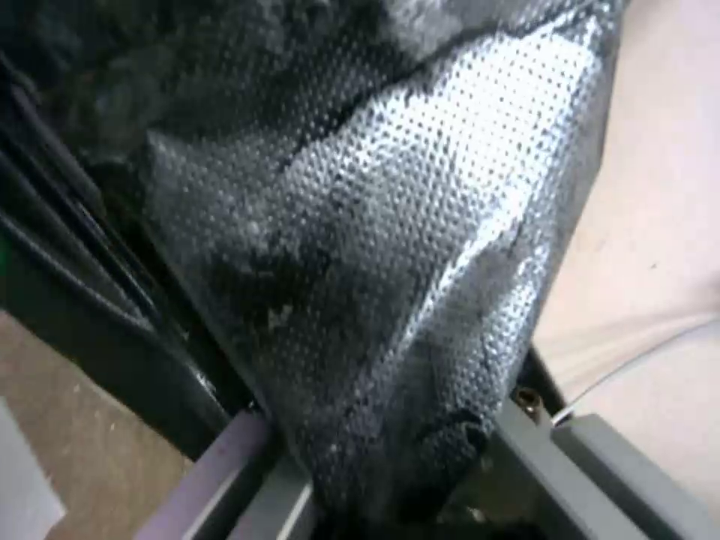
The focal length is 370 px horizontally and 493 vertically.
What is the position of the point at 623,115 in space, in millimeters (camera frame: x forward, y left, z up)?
(438, -316, 141)

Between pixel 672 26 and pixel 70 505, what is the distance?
0.660m

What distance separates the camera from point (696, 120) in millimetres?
404

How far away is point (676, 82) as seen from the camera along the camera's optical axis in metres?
0.402

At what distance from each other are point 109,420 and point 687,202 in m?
0.639

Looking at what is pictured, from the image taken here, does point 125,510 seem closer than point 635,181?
Yes

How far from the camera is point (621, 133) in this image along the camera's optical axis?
0.446 meters

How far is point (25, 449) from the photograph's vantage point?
0.281 meters

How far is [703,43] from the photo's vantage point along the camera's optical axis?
1.249ft

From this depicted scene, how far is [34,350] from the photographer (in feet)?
0.979

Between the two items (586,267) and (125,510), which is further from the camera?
(586,267)

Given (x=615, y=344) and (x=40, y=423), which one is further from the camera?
(x=615, y=344)

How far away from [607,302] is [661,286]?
0.215ft

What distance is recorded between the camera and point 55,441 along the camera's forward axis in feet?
0.952

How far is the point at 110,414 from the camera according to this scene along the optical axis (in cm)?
31.4

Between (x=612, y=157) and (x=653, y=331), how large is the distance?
20.3 centimetres

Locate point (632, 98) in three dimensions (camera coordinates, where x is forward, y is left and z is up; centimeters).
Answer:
(42.8, -31.9, 15.2)
